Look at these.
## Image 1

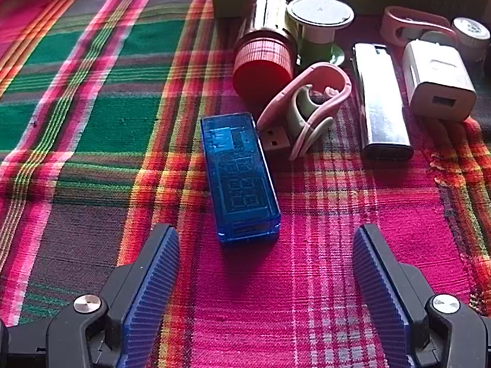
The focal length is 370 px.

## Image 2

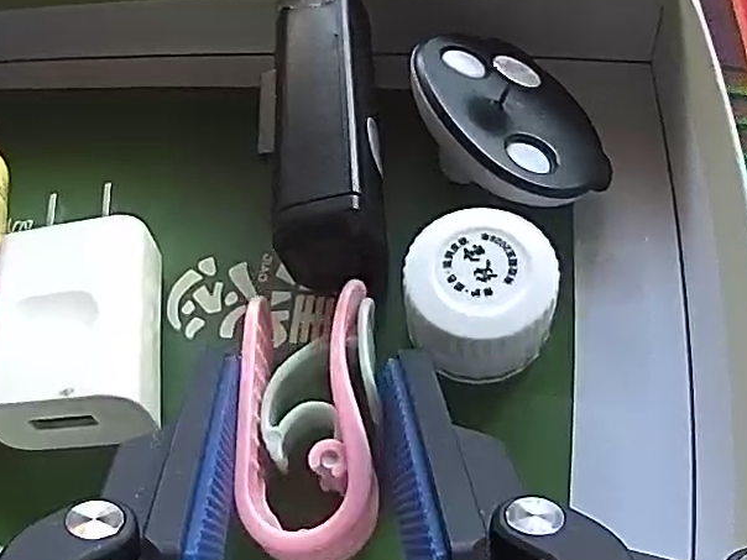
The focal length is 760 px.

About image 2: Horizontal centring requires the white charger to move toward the right.
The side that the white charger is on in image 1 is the right.
